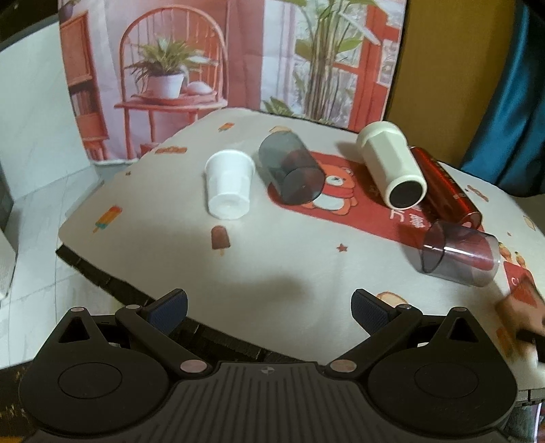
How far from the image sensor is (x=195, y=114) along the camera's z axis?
78.5cm

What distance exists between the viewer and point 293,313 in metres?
0.23

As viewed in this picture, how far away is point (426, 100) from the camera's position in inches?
20.62

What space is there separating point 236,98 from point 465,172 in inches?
27.66

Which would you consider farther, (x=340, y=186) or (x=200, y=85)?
(x=200, y=85)

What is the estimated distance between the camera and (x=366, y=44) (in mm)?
533

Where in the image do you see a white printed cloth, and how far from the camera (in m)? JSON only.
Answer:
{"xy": [273, 245], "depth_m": 0.285}

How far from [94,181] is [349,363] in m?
1.53

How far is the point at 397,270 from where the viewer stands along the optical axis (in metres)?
0.27

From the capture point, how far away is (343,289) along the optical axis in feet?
0.82

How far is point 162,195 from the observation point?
33.8 cm

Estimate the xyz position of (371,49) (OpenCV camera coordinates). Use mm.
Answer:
(288, -514, 539)

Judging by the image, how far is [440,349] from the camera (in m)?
0.06

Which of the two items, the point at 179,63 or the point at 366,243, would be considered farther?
the point at 179,63

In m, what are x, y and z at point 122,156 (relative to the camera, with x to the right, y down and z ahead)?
(-0.651, -0.333, 0.962)

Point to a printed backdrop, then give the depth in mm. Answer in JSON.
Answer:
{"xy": [221, 68], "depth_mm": 664}

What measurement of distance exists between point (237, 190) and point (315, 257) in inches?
4.47

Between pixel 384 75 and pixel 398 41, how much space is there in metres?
0.12

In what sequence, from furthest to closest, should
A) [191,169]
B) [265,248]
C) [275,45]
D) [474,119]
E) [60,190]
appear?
[60,190] → [275,45] → [474,119] → [191,169] → [265,248]
